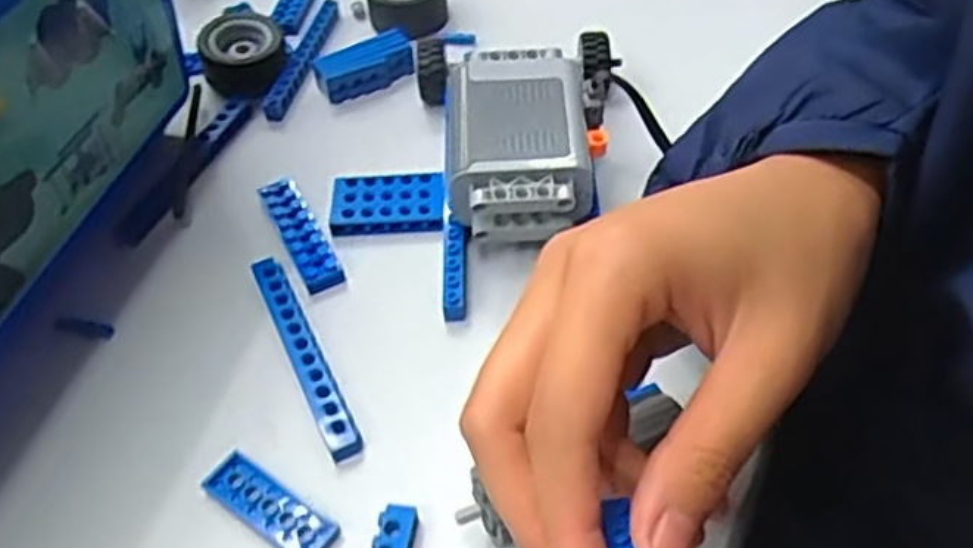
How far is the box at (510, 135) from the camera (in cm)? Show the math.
Edge pixels: (519, 49), (519, 243)
Actual size ≈ 8.0 cm
Apparent size = 243 - 49 = 194 px
Focal length ≈ 890 px
Depth = focal length × actual size / apparent size = 890 × 8.0 / 194 = 36.7 cm
